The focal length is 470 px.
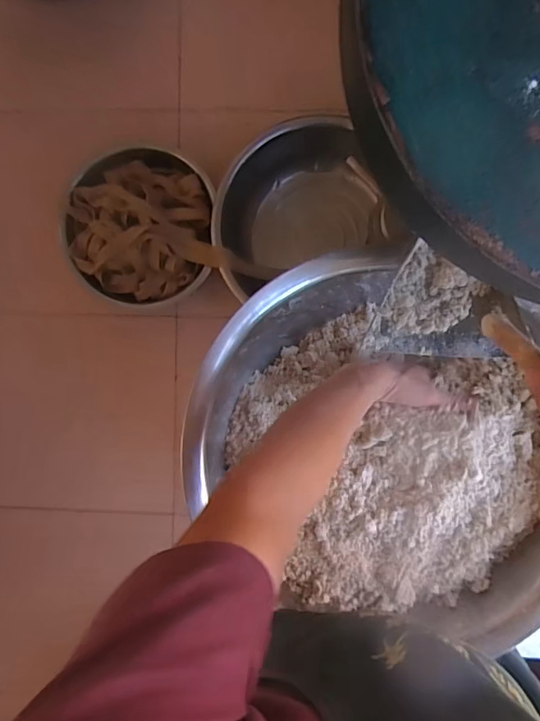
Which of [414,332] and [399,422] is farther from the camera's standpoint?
[399,422]

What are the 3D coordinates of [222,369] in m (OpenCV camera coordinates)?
(-0.054, 0.010, 0.534)

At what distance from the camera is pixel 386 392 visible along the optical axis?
0.535m

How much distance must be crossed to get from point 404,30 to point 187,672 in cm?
30.6

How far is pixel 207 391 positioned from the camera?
1.734ft

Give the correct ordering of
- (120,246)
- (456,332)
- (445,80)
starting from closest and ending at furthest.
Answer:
(445,80) → (456,332) → (120,246)

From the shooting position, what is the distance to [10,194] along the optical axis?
4.745 ft

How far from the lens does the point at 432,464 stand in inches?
21.63

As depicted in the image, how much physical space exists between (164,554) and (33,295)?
5.132 ft

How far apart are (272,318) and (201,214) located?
0.783 meters

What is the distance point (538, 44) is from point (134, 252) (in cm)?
117.4

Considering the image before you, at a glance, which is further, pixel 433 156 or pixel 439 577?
pixel 439 577

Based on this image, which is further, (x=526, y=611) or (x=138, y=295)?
(x=138, y=295)

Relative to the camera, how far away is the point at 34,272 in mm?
1609

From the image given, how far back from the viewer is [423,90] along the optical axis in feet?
0.660

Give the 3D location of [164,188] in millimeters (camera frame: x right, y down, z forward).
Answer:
(-277, -452, 1226)

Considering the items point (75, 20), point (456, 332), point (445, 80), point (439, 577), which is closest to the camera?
point (445, 80)

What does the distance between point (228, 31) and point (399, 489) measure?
50.13 inches

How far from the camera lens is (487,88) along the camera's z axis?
200 mm

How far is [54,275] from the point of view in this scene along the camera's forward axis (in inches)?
66.27

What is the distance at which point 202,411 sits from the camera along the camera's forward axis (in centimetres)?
53.1

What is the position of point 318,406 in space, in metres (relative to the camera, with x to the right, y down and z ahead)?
(0.048, 0.045, 0.463)

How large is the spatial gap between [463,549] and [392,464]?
129 mm
